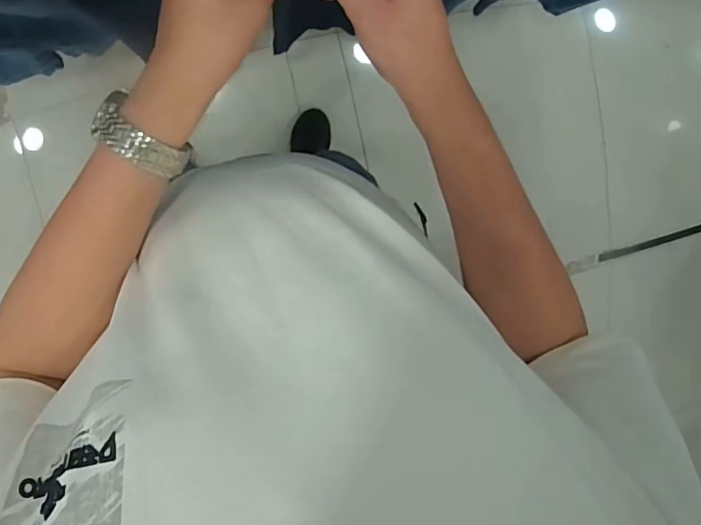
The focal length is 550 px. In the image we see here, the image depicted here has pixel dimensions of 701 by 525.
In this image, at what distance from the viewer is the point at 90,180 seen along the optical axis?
1.066ft

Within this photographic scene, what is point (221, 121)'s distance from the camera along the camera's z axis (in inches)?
58.65

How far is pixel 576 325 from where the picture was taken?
16.54 inches

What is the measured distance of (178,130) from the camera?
32.4 cm

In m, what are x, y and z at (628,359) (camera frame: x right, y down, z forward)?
(0.214, 0.070, 0.374)

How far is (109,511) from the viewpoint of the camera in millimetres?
200

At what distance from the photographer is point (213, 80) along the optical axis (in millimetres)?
319

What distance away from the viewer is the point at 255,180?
39.1 centimetres

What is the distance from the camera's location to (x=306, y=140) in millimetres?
1459

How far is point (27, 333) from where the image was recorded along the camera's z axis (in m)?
0.32
